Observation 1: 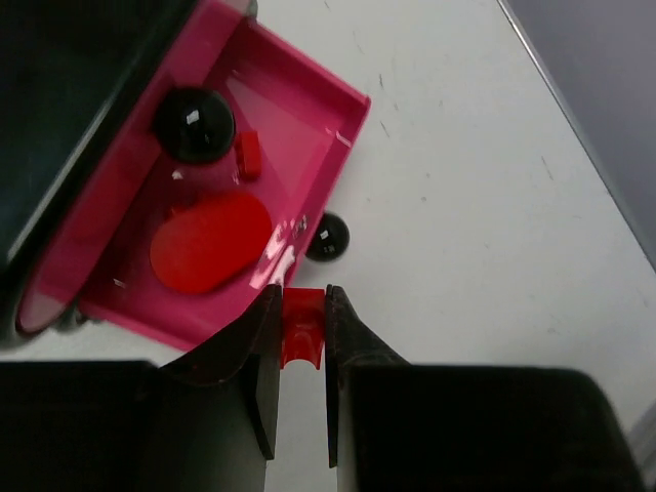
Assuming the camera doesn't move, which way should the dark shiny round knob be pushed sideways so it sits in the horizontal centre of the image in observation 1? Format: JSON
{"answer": "right"}

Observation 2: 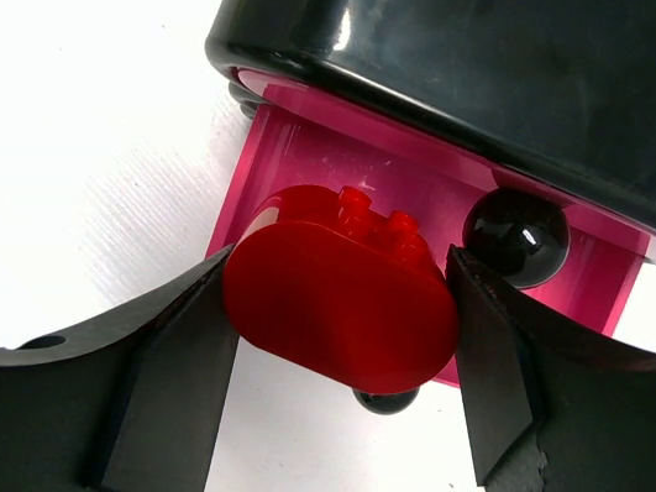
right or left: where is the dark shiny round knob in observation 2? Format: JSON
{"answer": "right"}

